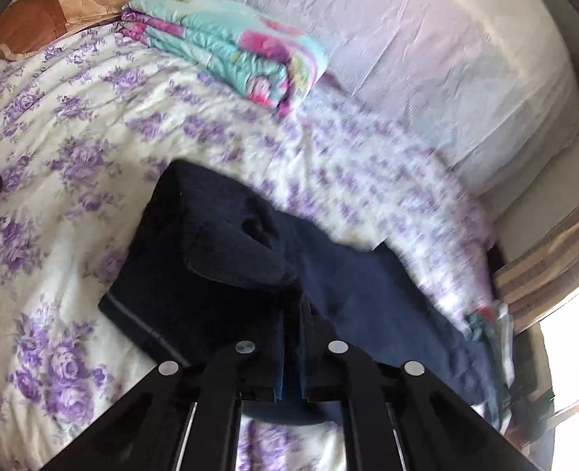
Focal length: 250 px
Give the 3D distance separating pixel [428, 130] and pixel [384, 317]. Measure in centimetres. ~72.4cm
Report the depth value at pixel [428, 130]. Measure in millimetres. ~692mm
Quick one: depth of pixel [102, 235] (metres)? ~0.139m
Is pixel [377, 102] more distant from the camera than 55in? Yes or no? no
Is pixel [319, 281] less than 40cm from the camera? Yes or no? yes
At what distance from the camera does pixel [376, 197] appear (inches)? ~19.4in
